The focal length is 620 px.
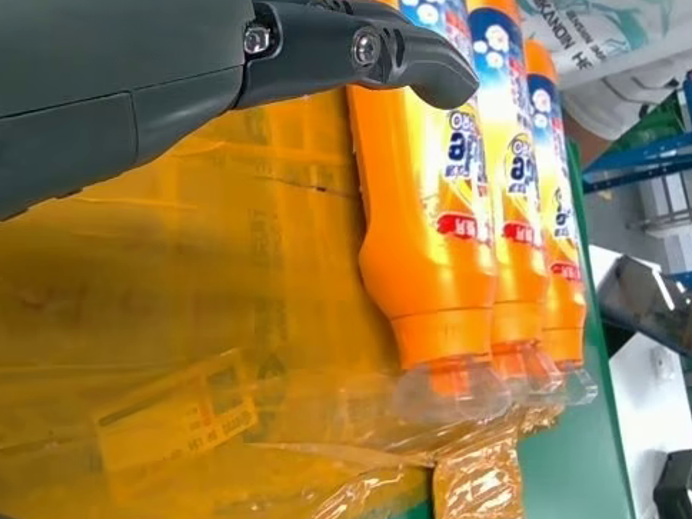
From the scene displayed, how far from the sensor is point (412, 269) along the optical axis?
1.072ft

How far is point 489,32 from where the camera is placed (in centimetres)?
40.7

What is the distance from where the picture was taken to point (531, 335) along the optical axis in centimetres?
38.9

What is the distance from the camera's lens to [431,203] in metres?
0.329

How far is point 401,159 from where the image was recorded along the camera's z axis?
33.3cm
